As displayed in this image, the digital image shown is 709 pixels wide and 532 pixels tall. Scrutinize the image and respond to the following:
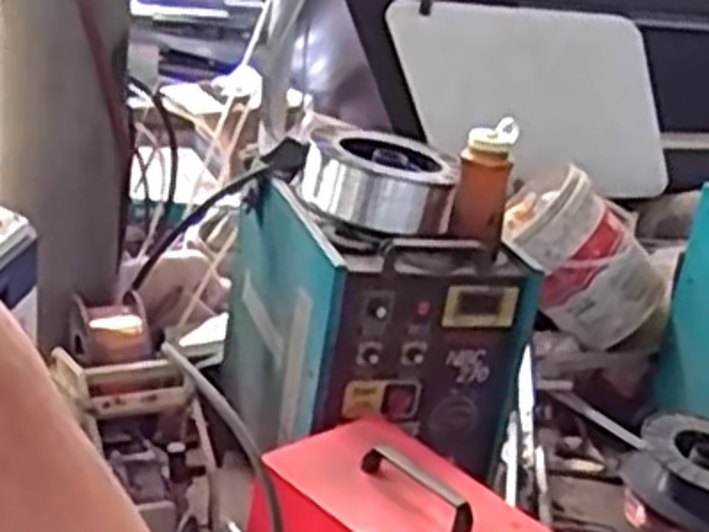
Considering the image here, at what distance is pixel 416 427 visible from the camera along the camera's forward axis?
73.61 inches

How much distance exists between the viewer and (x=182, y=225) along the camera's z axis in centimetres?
277.7

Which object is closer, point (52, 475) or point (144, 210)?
point (52, 475)

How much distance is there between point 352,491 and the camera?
1.612m

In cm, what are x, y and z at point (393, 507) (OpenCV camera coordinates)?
(5.6, 34.4, 158.3)

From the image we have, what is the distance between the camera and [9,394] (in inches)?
11.55

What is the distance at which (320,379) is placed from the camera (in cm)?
182.6

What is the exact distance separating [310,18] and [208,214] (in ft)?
1.819

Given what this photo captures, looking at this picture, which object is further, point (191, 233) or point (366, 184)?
point (191, 233)

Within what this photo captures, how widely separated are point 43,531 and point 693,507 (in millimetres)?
2034

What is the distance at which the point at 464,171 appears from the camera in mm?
1867

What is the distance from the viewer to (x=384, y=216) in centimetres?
186.1

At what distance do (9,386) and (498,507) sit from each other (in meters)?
1.362

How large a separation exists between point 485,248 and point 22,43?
0.847 metres

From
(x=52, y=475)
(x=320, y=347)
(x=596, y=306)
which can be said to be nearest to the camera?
(x=52, y=475)

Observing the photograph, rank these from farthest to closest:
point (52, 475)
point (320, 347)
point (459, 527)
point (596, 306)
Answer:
1. point (596, 306)
2. point (320, 347)
3. point (459, 527)
4. point (52, 475)

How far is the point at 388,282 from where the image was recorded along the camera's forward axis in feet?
5.885

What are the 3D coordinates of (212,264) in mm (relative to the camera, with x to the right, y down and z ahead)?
(-325, -4, 2566)

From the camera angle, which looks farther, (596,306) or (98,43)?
(596,306)

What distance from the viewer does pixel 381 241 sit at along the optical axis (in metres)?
1.814

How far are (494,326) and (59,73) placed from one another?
83.4 centimetres

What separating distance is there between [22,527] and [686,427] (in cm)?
211.6

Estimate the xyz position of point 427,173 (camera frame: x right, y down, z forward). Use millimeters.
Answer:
(124, -157, 1922)
